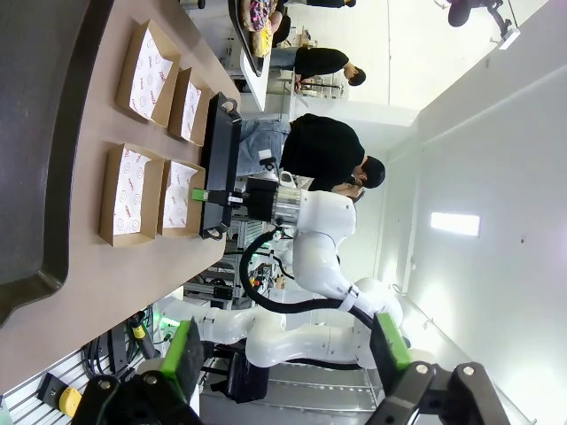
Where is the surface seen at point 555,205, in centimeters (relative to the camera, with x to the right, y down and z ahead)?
(181.8, -7.4, 157.9)

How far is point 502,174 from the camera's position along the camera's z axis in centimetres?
227.3

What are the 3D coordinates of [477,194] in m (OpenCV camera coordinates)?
(1.863, -0.217, 2.691)

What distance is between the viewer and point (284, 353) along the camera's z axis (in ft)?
2.92

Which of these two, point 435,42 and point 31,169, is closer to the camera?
point 31,169

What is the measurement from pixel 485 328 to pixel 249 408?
10.808ft

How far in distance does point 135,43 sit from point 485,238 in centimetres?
293.5

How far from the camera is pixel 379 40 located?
4394mm

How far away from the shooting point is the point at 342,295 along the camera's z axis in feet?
2.09

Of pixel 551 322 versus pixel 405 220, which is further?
pixel 405 220

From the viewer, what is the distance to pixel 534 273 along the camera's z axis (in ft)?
5.69

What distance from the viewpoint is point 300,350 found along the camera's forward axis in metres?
0.89

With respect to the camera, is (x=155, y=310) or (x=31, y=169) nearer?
(x=31, y=169)

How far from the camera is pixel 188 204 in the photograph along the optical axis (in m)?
0.72

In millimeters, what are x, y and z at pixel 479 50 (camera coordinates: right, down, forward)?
(3114, -2631, 3916)

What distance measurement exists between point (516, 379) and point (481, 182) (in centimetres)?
179.7

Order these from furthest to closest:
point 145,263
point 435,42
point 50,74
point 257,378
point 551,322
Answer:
point 435,42
point 257,378
point 551,322
point 145,263
point 50,74

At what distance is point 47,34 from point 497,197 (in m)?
2.98

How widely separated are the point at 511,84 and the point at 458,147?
1114 mm

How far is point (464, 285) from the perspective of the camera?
272.4 centimetres

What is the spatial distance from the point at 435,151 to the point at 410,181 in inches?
38.07

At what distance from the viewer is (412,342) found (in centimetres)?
364.9

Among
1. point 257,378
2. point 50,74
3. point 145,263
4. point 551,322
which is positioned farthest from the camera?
point 257,378
